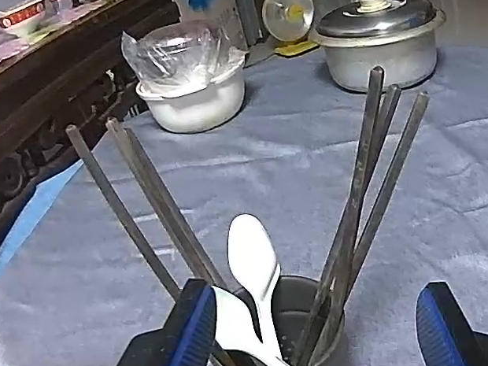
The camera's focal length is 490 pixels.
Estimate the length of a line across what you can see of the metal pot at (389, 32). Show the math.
Actual span ≈ 19.8 cm
Edges: (313, 31), (436, 52)
Apparent span = sqrt((436 - 313)^2 + (52 - 31)^2) = 125 px
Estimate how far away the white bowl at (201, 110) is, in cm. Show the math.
Actual span ≈ 15.3 cm
Edges: (150, 111), (244, 95)
Apparent span = sqrt((244 - 150)^2 + (111 - 95)^2) = 95 px
Depth = focal length * actual span / apparent span = 490 * 15.3 / 95 = 78.9 cm
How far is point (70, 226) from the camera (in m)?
0.582
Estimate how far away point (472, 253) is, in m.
0.418
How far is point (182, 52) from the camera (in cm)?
69.5
